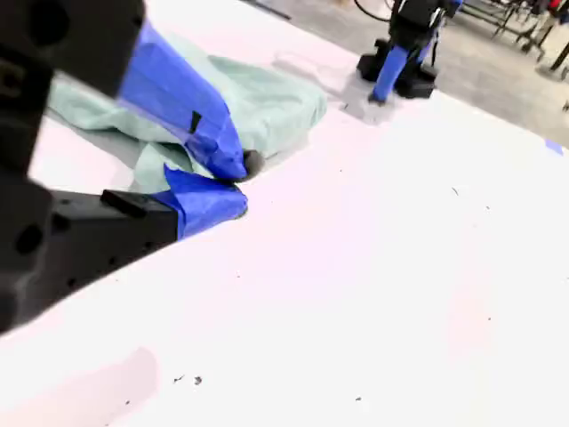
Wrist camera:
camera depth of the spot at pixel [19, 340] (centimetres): 12.1
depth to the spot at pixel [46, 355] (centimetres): 12.0
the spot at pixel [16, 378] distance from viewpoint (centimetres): 11.3
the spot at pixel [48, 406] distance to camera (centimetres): 10.9
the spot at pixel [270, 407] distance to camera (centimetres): 12.3
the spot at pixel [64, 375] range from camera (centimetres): 11.7
